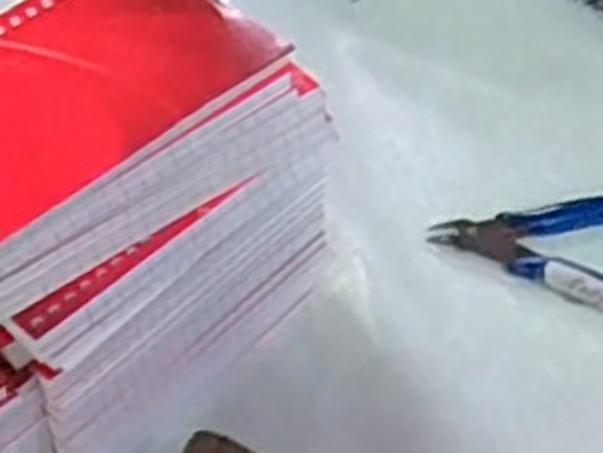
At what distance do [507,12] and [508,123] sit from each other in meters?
0.084

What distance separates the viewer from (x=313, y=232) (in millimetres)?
455

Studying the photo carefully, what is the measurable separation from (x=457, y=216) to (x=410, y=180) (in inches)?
1.07

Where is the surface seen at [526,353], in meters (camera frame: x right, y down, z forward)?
(0.088, 0.050, 0.470)

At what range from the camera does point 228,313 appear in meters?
0.437

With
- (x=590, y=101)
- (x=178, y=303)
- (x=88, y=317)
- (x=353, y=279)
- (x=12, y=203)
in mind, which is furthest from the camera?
(x=590, y=101)

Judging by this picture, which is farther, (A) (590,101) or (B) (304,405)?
(A) (590,101)

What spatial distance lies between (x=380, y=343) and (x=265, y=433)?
0.197ft

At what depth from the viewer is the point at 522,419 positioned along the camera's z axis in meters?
0.451

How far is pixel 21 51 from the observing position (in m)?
0.371

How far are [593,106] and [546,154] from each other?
41mm

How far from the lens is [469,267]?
49.9 cm

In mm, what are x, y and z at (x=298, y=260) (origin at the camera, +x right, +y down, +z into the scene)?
(-1, 13, 458)

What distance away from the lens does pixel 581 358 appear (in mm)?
469

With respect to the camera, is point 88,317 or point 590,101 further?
point 590,101

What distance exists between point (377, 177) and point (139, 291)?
0.175 m

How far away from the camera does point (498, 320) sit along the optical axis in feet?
1.576

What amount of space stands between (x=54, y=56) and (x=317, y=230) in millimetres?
131

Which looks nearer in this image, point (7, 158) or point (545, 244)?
point (7, 158)

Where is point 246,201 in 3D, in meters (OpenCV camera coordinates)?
(-0.019, -0.008, 0.401)

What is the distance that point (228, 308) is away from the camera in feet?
1.428

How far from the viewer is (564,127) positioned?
555 mm

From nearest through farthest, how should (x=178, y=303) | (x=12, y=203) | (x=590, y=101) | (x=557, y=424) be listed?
1. (x=12, y=203)
2. (x=178, y=303)
3. (x=557, y=424)
4. (x=590, y=101)
